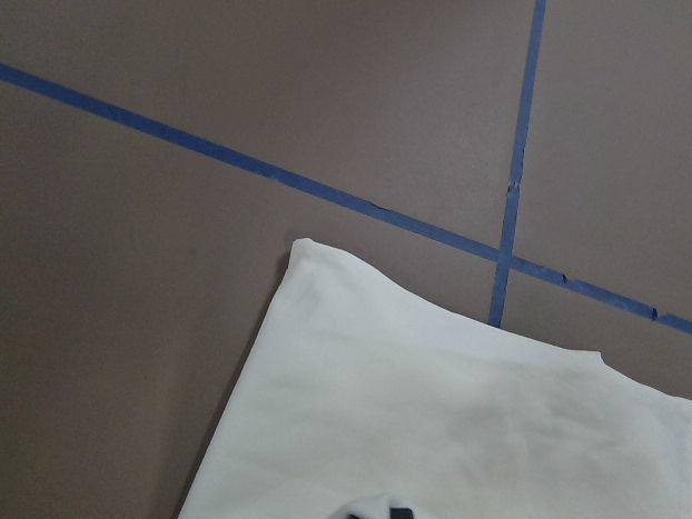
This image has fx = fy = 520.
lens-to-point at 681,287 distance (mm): 398
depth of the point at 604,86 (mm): 443
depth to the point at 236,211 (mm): 320
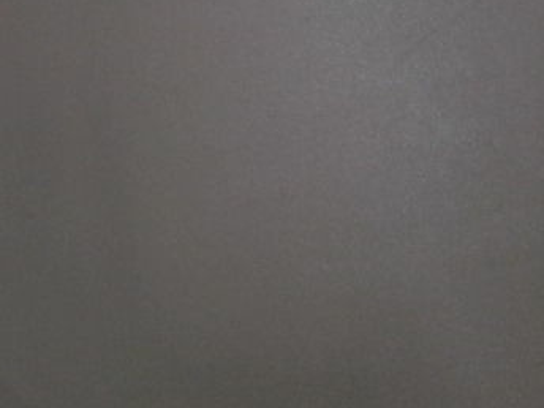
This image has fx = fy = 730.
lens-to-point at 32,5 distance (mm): 338
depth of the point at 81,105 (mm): 319
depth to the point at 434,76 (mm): 311
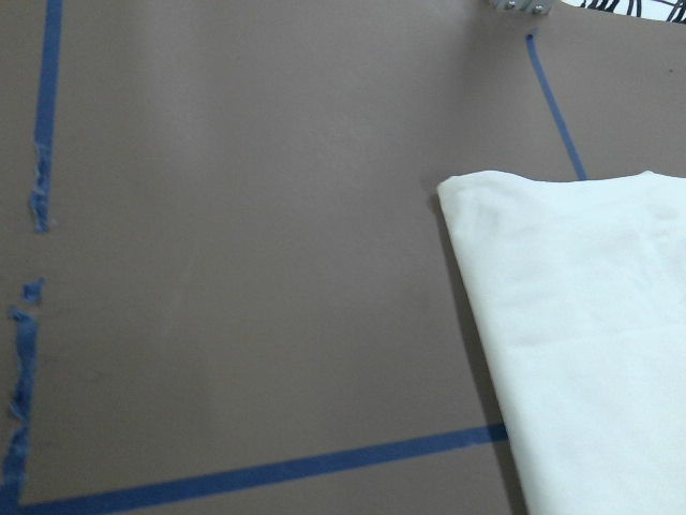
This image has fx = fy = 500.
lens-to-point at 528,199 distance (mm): 383
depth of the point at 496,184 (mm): 370
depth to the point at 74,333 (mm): 256
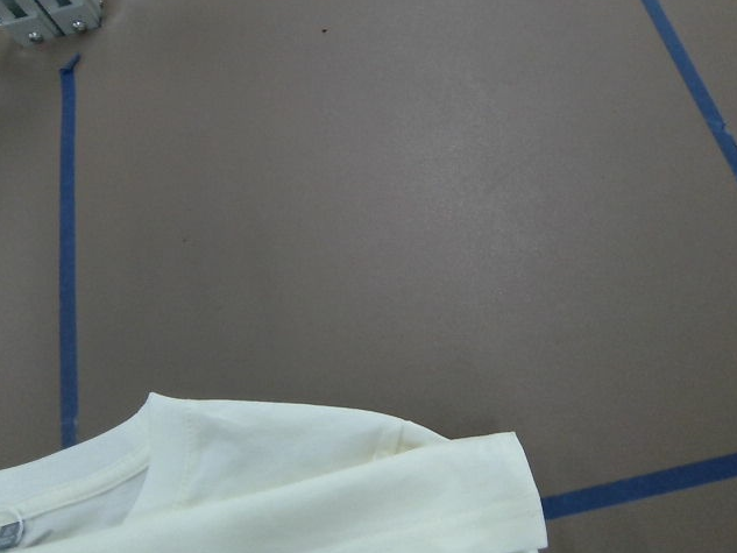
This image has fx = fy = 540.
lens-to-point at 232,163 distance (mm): 343
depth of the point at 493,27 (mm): 360
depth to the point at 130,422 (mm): 289
